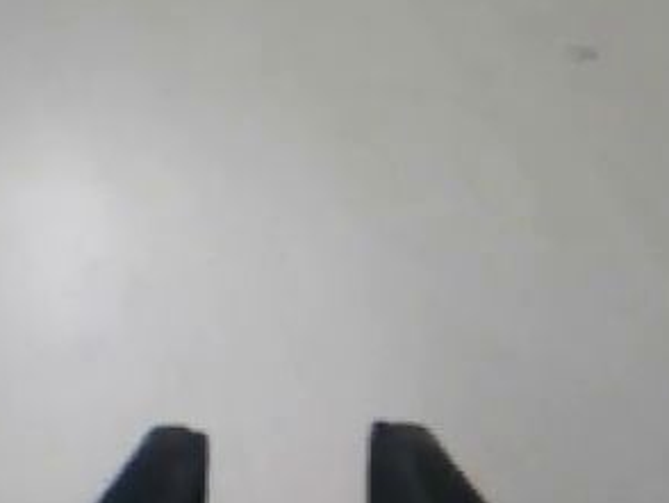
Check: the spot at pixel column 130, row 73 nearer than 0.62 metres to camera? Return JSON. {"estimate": true}
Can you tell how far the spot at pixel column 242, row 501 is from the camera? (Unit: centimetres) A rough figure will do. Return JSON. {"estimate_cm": 28}
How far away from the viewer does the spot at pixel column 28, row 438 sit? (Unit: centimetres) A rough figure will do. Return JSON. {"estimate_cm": 29}
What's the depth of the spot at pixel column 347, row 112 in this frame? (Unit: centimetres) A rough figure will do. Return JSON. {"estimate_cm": 35}
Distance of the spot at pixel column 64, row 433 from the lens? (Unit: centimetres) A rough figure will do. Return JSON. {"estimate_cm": 29}
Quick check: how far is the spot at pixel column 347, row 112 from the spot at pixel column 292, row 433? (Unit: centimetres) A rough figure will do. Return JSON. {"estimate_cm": 11}
